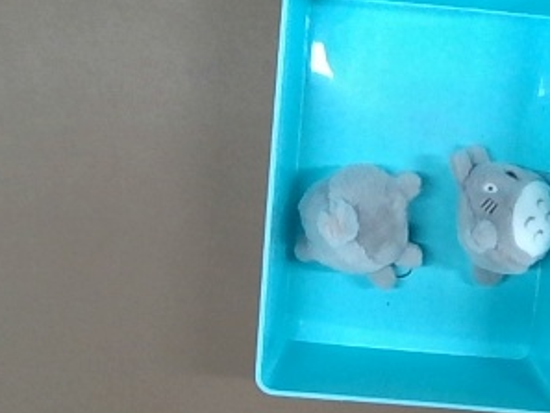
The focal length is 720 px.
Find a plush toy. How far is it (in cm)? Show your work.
Location: (352, 212)
Edge pixels: (356, 272), (366, 165)
Size in the image = sqrt((366 - 356)^2 + (272 - 165)^2) = 107 px
True size ≈ 8.7 cm
Depth = focal length * true size / size in the image = 720 * 8.7 / 107 = 58.5 cm
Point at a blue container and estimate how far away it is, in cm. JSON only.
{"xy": [406, 67], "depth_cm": 61.3}
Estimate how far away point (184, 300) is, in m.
0.637
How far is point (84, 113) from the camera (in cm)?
61.3
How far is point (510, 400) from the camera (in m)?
0.563
